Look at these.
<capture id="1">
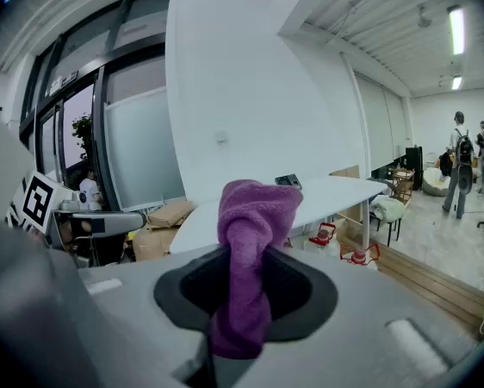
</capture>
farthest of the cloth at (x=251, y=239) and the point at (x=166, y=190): the point at (x=166, y=190)
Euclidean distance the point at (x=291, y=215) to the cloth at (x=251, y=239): 1.5 inches
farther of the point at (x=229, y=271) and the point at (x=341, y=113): the point at (x=341, y=113)
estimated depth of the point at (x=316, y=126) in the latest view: 45.0 inches
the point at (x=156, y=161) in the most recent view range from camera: 47.8 inches
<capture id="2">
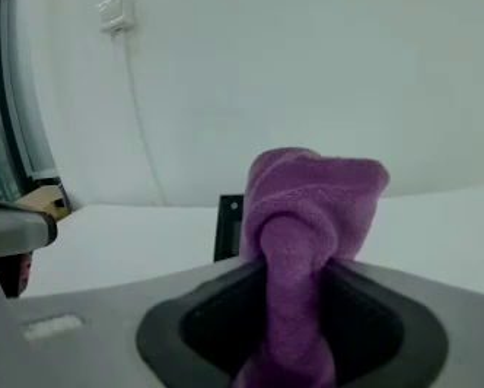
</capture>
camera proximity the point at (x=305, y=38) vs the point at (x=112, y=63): the point at (x=305, y=38)
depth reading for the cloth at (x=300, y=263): 3.9 inches
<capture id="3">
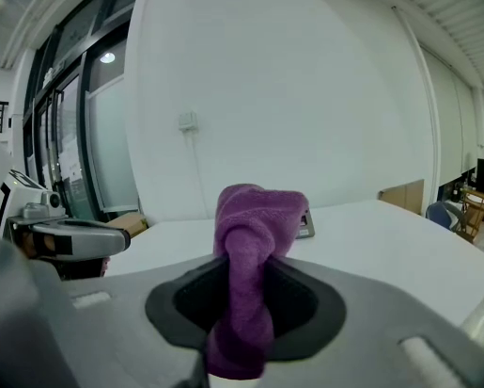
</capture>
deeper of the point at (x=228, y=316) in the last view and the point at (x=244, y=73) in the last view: the point at (x=244, y=73) in the last view
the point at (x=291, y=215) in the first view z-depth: 4.3 inches
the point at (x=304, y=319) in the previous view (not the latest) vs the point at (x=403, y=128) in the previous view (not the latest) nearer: the point at (x=304, y=319) in the previous view (not the latest)
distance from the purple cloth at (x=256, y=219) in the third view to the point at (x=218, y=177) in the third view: 24.6 inches
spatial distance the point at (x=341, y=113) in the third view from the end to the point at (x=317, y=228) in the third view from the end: 57.1 inches
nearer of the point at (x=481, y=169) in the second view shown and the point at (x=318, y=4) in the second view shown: the point at (x=318, y=4) in the second view shown
